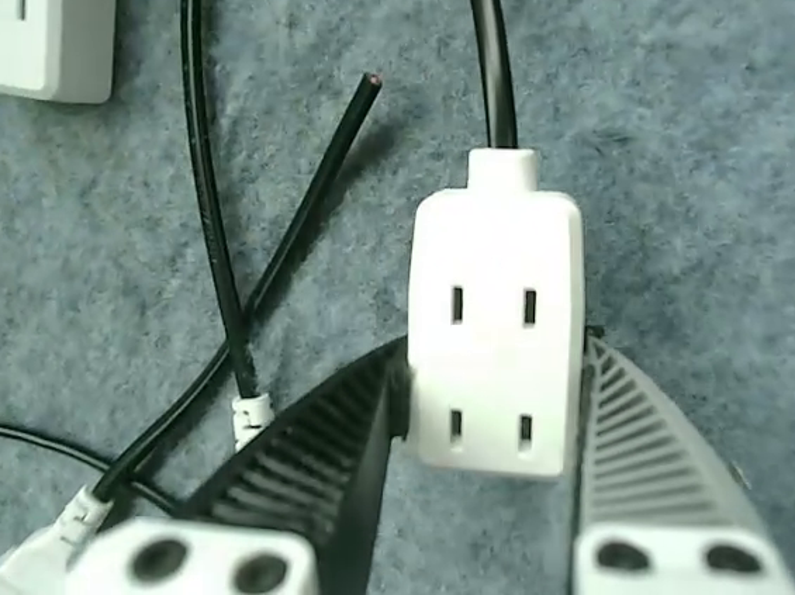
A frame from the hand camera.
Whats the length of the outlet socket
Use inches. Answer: 2.2
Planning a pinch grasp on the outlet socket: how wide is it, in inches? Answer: 1.2
